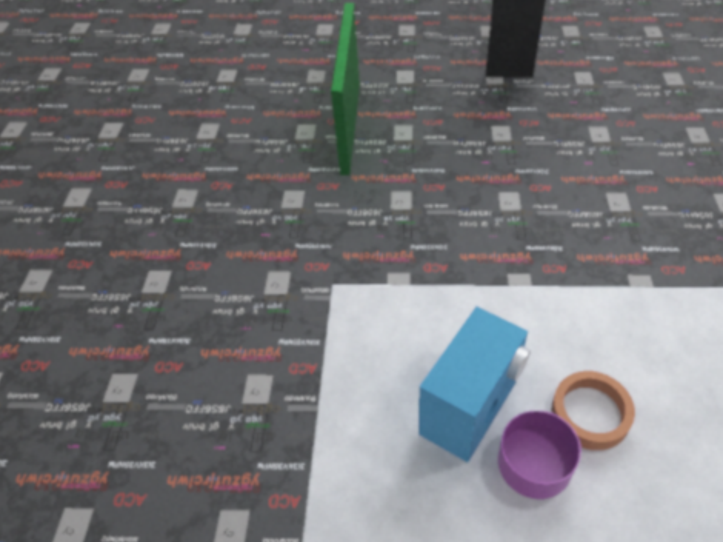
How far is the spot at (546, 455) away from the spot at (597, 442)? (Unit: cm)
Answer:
6.2
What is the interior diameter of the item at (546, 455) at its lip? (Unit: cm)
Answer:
8.8
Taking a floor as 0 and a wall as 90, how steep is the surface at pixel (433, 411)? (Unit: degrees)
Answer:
90
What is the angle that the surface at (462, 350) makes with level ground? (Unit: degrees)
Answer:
0
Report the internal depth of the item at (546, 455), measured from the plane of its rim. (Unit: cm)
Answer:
4.0
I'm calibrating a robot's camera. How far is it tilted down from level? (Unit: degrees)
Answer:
49
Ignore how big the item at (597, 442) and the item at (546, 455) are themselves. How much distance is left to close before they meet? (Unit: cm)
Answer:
0.6
